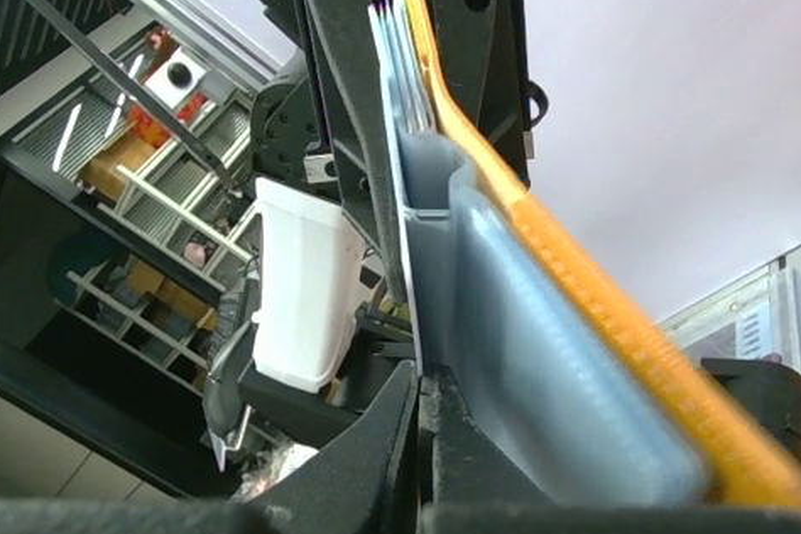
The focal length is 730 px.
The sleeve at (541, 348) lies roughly 5.1 cm from the fingertips.
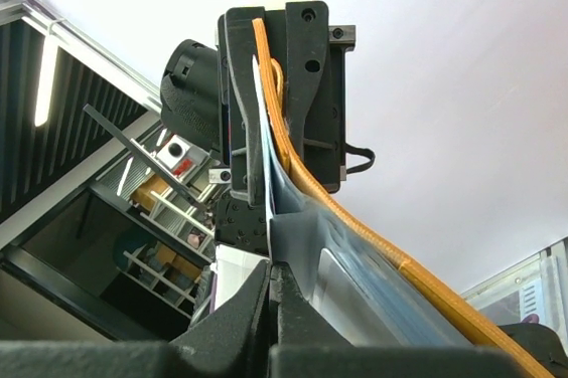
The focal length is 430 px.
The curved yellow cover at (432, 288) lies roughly 5.6 cm from the fingertips.
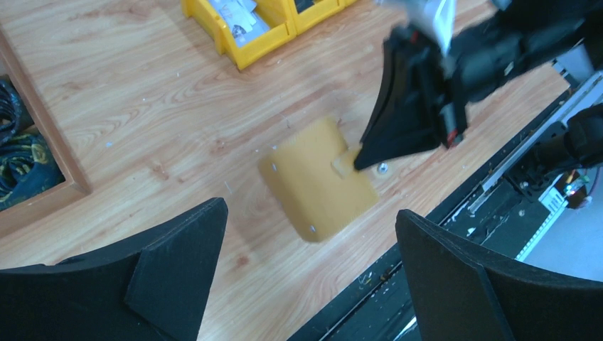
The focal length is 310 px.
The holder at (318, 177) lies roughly 14.7 cm from the fingertips.
